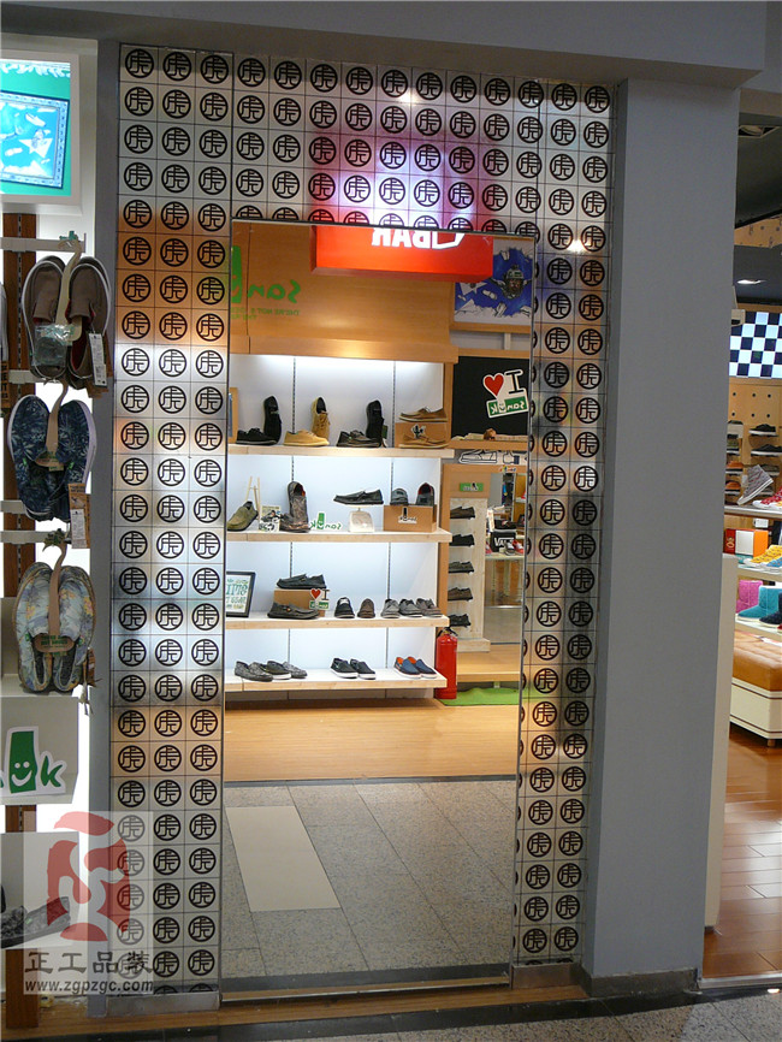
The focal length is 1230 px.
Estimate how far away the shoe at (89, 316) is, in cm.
293.0
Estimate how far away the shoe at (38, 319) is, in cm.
293.0
